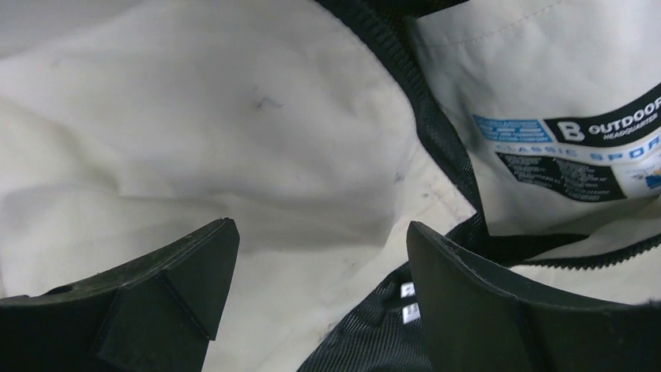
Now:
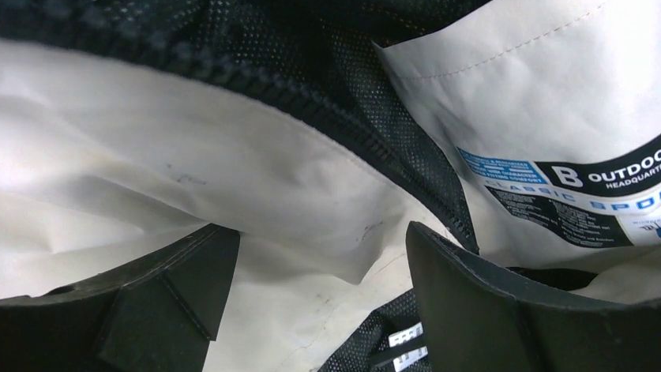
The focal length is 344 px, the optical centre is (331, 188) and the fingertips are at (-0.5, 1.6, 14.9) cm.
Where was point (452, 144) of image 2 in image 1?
[466, 113]
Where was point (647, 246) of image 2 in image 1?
[639, 197]
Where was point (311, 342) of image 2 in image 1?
[333, 301]
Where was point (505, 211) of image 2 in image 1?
[511, 178]
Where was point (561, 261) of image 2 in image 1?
[564, 220]
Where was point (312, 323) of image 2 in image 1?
[336, 285]
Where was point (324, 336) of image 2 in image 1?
[345, 296]
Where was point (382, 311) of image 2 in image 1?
[398, 271]
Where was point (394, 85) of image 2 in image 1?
[419, 57]
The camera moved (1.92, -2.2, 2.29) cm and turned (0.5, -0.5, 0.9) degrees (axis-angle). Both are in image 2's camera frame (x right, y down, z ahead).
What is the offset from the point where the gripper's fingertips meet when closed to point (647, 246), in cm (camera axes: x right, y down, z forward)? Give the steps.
Same point in image 1: (639, 197)
Lens distortion: small
With the camera's turn undone = (639, 197) rotated by (-0.5, 0.5, -0.9) degrees = (645, 195)
Disparity in y = 195 - 246 = -51 px
Pixels from centre = 195 - 188 = 7 px
Depth = (focal length * move down - pixels from centre * move ahead) / disparity = (344 * (-2.2) - 7 * 2.29) / (-51) = (-756.8 - 16.03) / (-51) = -772.83 / (-51) = 15.2 cm
Right of the camera ≈ 14.2 cm
Down from the camera ≈ 2.6 cm
From the fingertips = (right, down, depth) - fingertips = (14.2, 2.6, 15.2) - (-0.5, 1.6, 14.9) = (14.7, 1.0, 0.3) cm
Would closing now pinch that exact spot? no
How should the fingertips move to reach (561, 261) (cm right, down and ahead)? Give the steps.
Same point in image 1: (564, 220)
Lens distortion: small
With the camera's turn undone = (564, 220) rotated by (-0.5, 0.5, -0.9) degrees = (569, 220)
Disparity in y = 220 - 261 = -41 px
Pixels from centre = 220 - 188 = 32 px
Depth = (focal length * move down - pixels from centre * move ahead) / disparity = (344 * (-2.2) - 32 * 2.29) / (-41) = (-756.8 - 73.28) / (-41) = -830.08 / (-41) = 20.2 cm
Right of the camera ≈ 13.7 cm
Down from the camera ≈ 4.3 cm
From the fingertips = (right, down, depth) - fingertips = (13.7, 4.3, 20.2) - (-0.5, 1.6, 14.9) = (14.2, 2.7, 5.3) cm
Would closing now pinch that exact spot? no
